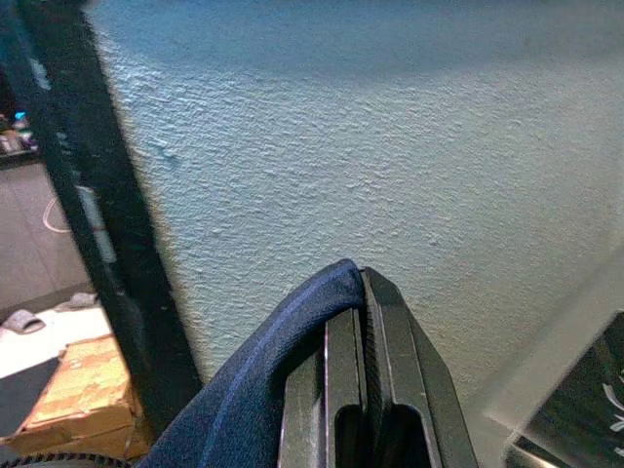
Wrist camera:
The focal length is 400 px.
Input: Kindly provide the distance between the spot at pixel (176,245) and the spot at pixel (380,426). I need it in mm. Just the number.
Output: 157
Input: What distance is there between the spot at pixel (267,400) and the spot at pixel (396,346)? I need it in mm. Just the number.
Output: 26
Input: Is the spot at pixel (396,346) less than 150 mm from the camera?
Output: Yep
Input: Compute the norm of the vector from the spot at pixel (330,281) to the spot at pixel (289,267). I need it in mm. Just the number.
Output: 158
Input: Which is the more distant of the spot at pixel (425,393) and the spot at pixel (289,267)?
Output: spot at pixel (289,267)
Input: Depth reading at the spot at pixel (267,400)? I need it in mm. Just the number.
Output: 69
